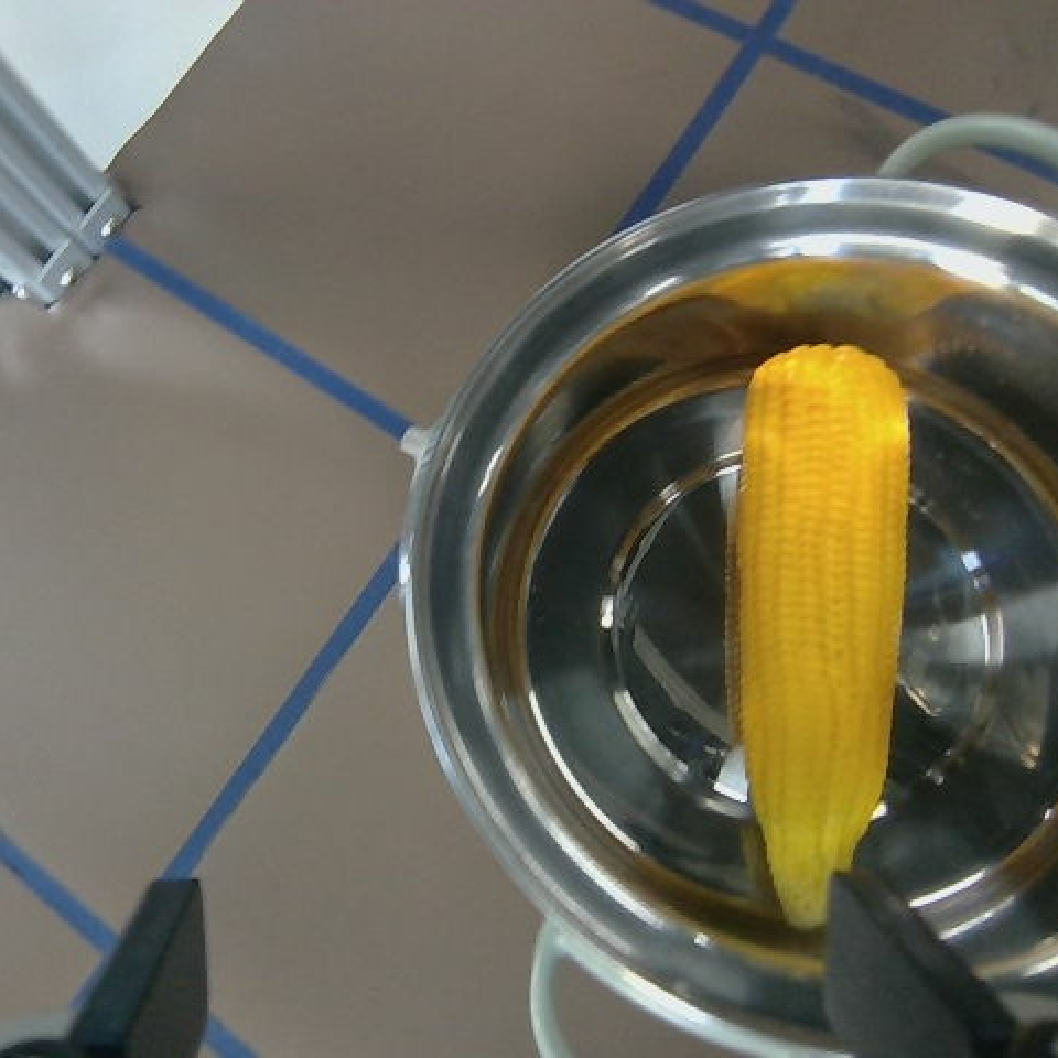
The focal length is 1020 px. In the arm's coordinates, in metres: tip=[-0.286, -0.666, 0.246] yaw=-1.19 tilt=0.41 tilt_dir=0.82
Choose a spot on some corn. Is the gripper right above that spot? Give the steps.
Corn: at (825, 483)
Where the gripper would land: (554, 861)
Offset right in the image ≈ 0.085 m
Offset up in the image ≈ 0.108 m
Image right, in the arm's axes = (cos(yaw), sin(yaw)) = (cos(-1.19), sin(-1.19)) = (0.372, -0.928)
Image up, in the arm's axes = (-sin(yaw), cos(yaw)) = (0.928, 0.372)
Move = offset right × image right + offset up × image up = 0.085 × (0.372, -0.928) + 0.108 × (0.928, 0.372) = (0.132, -0.039) m
Goal = tip + move = (-0.286, -0.666) + (0.132, -0.039) = (-0.154, -0.705) m
Length of the move = √(0.132² + (-0.039)²) = 0.138 m
Lined up (within 0.02 m)? 0.138 ≥ 0.02, so no
